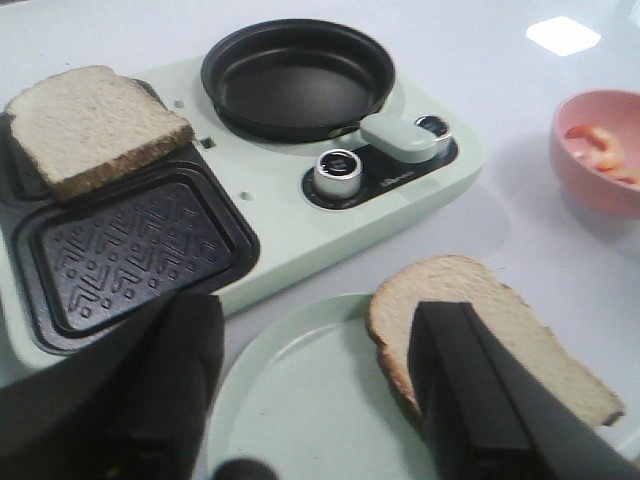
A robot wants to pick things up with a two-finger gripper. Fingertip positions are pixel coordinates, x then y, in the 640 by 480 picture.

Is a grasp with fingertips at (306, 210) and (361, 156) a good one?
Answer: No

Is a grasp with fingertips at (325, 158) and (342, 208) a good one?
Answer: Yes

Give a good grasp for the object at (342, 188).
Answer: [[315, 157], [353, 211]]

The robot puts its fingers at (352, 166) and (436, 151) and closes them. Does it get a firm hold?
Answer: Yes

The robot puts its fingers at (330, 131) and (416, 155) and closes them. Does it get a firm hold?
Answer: No

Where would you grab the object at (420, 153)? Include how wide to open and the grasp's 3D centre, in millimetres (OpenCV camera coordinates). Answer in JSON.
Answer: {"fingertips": [[349, 136], [426, 191]], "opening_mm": 77, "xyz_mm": [47, -40, 355]}

